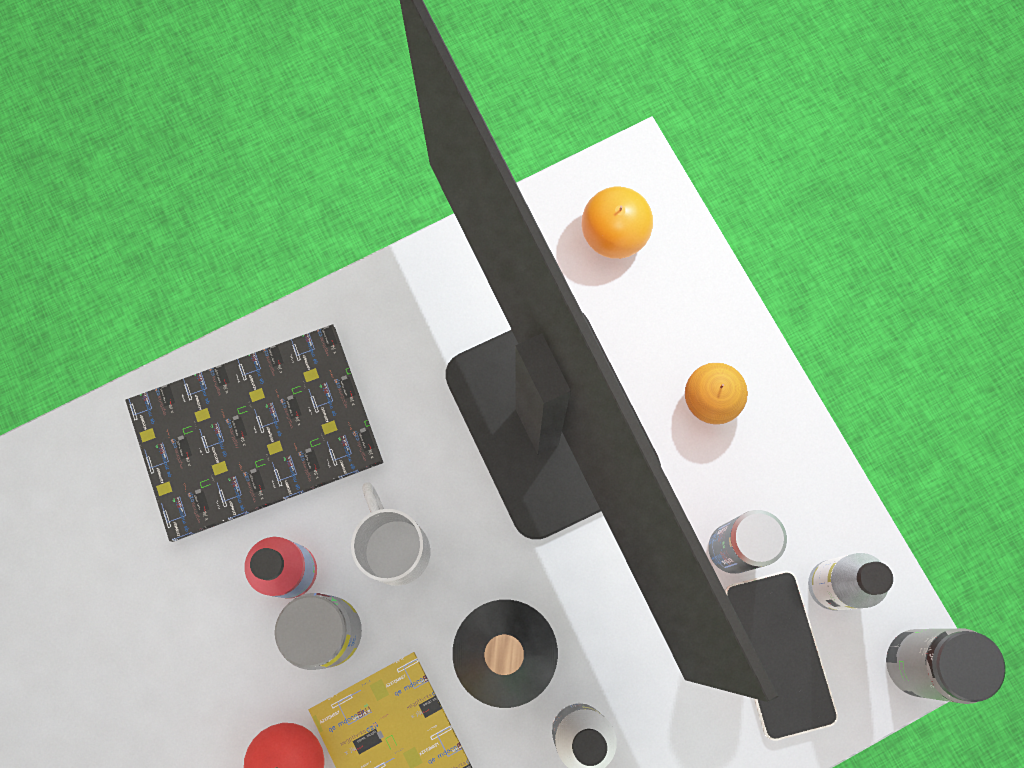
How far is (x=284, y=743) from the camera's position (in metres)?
1.07

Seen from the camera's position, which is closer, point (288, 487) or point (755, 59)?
point (288, 487)

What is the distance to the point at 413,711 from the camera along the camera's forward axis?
3.706 feet

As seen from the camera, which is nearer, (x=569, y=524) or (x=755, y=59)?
(x=569, y=524)

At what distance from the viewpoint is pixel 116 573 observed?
3.855 feet

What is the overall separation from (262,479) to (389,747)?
12.02 inches

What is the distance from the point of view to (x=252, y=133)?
1964 millimetres

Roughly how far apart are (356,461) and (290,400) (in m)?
0.10

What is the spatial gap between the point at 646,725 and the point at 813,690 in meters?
0.17

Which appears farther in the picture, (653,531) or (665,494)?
(653,531)

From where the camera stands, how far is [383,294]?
1.24 m

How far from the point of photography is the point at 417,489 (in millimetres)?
1193

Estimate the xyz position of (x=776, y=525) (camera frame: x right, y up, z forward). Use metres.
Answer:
(0.248, -0.133, 1.050)

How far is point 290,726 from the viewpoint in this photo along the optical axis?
3.590 ft

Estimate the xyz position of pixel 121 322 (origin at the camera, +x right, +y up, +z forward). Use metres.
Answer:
(-0.660, 0.104, 1.889)

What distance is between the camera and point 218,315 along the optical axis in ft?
6.20

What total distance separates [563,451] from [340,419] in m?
0.24
